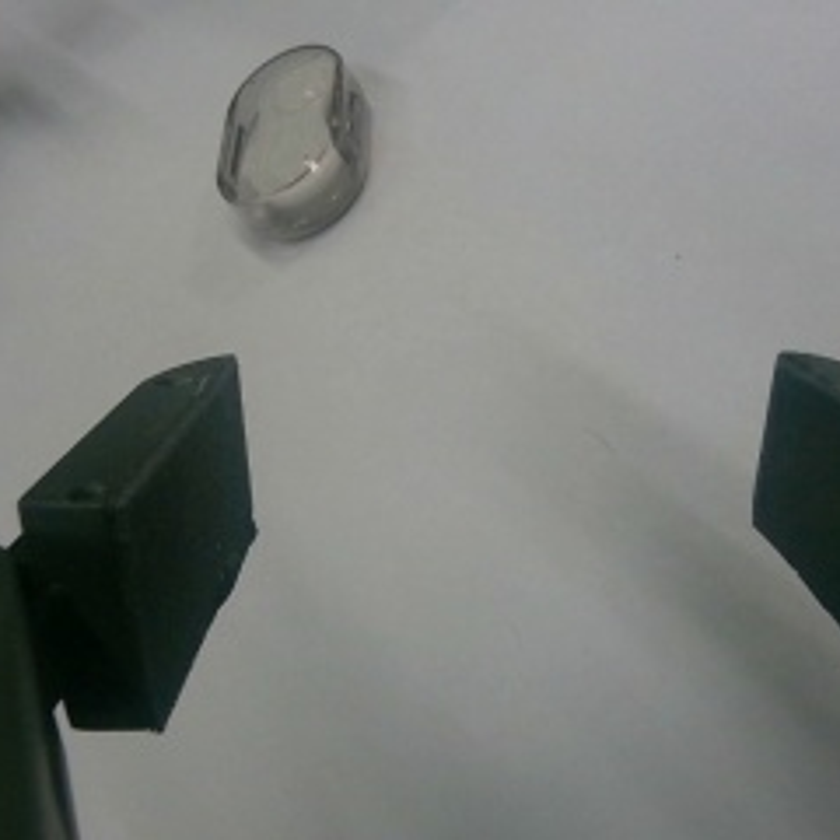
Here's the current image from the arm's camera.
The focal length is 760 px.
### I'd like the distance from the camera to the case located at (292, 134).
21.4 centimeters

### is the case located at (292, 134) thinner than 7 centimeters across
Write 1 for yes and 0 for no.
1

